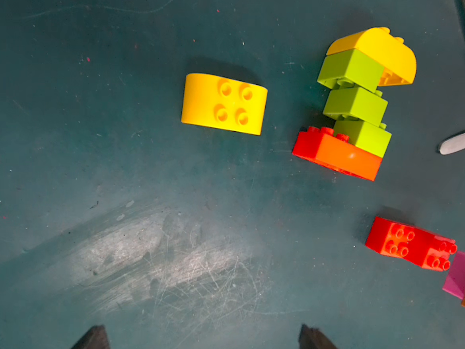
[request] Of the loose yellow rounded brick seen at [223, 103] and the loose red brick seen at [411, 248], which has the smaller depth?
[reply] the loose yellow rounded brick
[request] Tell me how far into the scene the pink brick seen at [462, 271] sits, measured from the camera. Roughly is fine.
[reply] 0.21 metres
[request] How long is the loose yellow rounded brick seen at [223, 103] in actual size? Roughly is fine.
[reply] 0.06 metres
